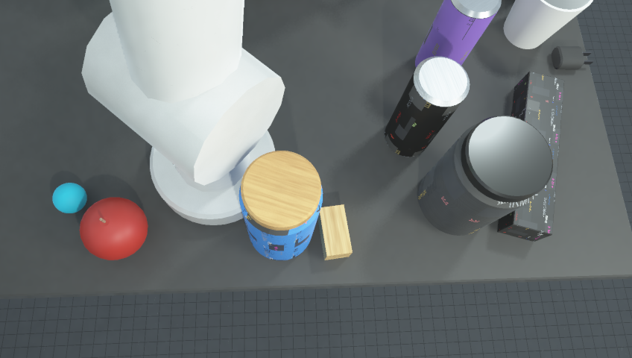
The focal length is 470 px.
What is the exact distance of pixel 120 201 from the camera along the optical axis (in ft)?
1.509

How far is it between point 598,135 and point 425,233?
25.8 cm

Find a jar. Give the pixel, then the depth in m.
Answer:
[280,203], 0.362 m

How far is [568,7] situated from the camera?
57.5 centimetres

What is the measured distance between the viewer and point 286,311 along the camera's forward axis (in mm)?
1397

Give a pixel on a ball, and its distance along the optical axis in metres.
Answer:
[69, 198], 0.475 metres

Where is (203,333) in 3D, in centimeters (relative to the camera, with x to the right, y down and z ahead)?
(-32.5, 44.6, 136.1)

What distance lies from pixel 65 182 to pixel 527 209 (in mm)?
496

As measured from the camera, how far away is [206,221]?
19.28 inches

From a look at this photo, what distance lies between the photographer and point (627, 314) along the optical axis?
1.471 metres

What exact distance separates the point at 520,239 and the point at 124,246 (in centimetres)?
42.1

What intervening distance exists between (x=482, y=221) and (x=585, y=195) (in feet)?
0.600

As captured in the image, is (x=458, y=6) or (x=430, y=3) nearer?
(x=458, y=6)

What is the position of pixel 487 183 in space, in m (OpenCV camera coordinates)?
(0.143, 0.004, 0.394)

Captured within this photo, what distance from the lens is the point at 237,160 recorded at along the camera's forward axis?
0.387 meters

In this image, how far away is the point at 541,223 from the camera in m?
0.495

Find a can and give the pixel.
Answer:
(457,29)

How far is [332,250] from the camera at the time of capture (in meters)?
0.481

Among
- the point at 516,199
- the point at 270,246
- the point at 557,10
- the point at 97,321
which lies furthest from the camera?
the point at 97,321

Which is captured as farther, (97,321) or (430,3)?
(97,321)
